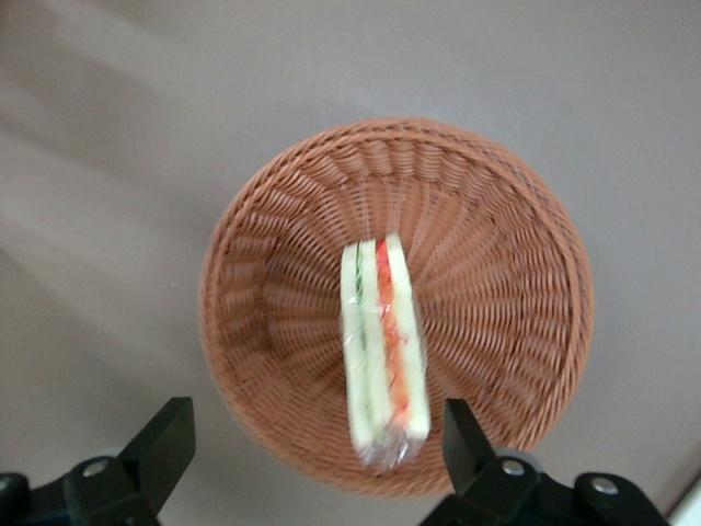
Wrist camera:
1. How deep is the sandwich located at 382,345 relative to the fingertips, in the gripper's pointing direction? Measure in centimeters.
approximately 11.7 cm
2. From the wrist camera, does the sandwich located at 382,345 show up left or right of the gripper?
right
